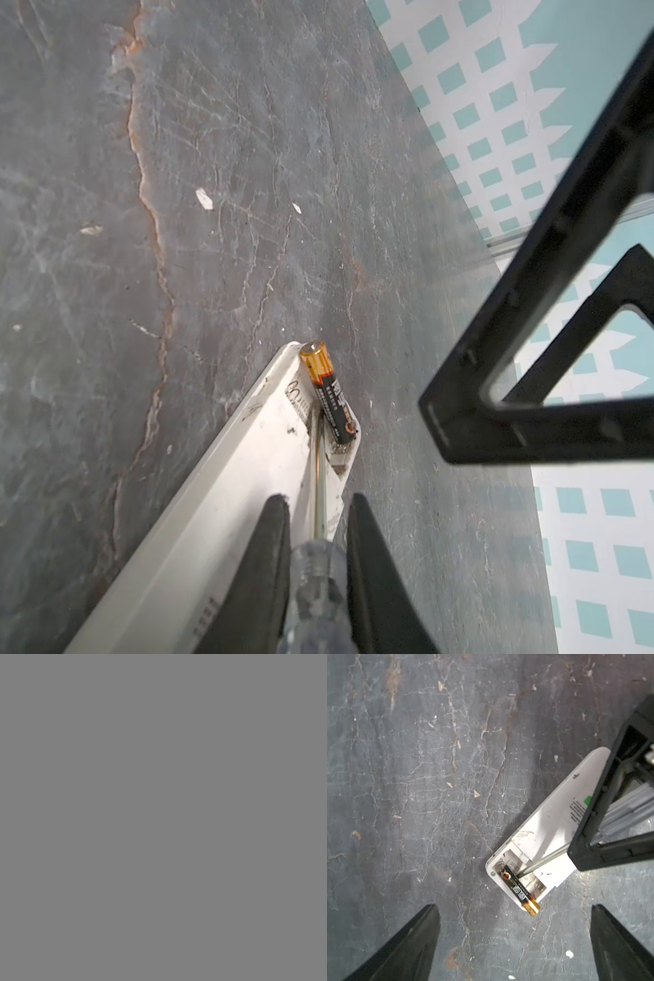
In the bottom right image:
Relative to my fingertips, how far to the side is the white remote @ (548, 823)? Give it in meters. 0.030 m right.
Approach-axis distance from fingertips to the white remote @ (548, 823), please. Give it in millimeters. About 66 mm.
